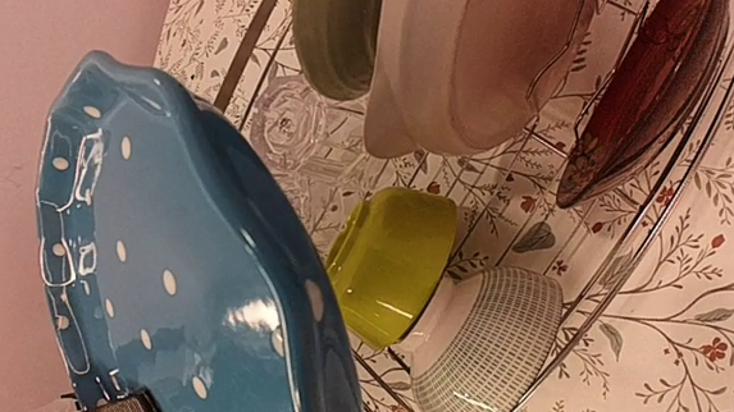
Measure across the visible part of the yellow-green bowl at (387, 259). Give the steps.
Real size ≈ 9.5 cm
Opposite edges: (352, 330), (421, 191)
Apparent size = √((421 − 352)² + (330 − 191)²) = 155 px
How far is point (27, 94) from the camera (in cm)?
58.0
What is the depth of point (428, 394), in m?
0.21
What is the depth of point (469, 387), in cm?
19.1
